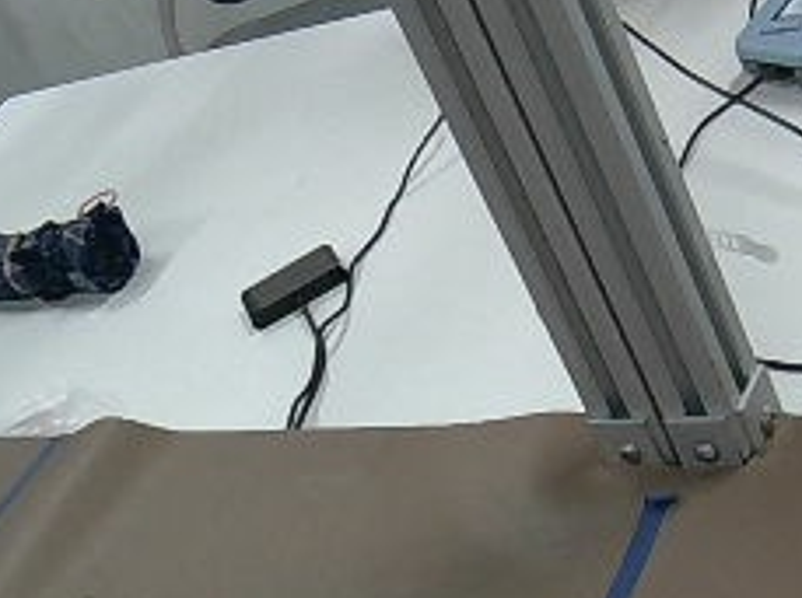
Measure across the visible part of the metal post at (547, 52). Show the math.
Real size ≈ 6.4 cm
Edges: (442, 104), (616, 20)
Size in pixels = √((616 - 442)² + (104 - 20)²) = 193 px
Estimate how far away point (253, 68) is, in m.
1.523
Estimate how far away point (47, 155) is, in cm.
160.7
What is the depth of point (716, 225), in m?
0.950
